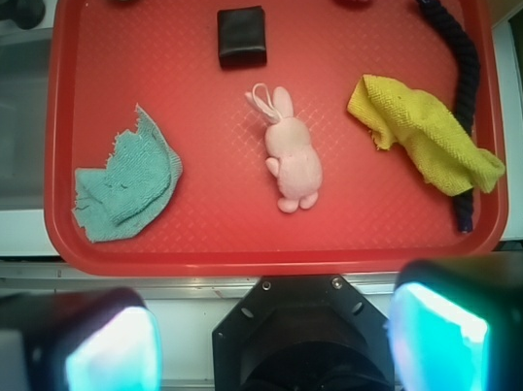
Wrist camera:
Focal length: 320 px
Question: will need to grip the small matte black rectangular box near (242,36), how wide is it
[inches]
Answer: Maybe 1.6 inches.

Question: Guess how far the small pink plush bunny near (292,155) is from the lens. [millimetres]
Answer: About 249 millimetres from the camera.

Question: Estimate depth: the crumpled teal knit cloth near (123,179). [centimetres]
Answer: Around 27.0 centimetres.

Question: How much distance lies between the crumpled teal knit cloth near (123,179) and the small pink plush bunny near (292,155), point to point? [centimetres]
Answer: roughly 14.5 centimetres

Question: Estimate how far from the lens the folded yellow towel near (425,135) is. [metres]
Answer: I'd estimate 0.246 metres.

